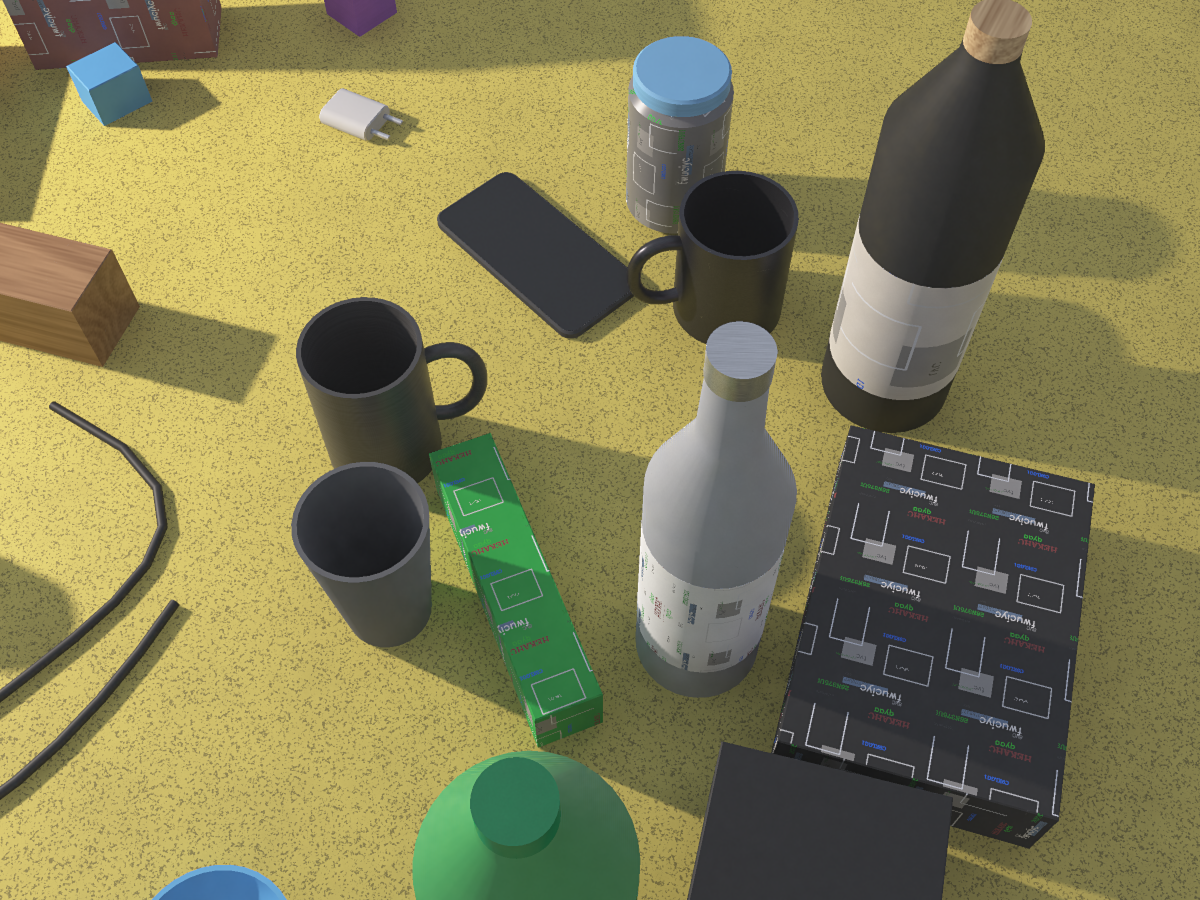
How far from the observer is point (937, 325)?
77.4cm

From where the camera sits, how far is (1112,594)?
0.81 meters

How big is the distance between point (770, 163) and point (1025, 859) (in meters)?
0.55

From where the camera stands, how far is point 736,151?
40.00 inches

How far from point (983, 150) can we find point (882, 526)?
230 millimetres

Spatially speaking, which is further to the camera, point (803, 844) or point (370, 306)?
point (370, 306)

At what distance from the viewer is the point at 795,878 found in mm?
636

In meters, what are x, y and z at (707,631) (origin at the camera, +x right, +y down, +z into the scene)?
(0.058, 0.098, 0.692)

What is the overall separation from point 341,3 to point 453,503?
508 millimetres

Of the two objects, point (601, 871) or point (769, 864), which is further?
point (769, 864)

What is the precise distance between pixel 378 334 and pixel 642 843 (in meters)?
0.35

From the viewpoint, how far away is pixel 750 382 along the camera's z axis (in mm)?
534

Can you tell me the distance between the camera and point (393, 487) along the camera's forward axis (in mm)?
739

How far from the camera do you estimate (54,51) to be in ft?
3.45

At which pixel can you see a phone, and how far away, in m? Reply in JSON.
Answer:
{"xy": [537, 254], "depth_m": 0.949}

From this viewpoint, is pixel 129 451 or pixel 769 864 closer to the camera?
pixel 769 864

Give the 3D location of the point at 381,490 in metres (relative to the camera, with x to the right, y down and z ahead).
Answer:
(-0.127, 0.024, 0.746)

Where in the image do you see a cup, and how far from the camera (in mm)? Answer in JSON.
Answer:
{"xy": [369, 540], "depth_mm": 785}

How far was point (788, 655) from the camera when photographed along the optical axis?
0.79 m
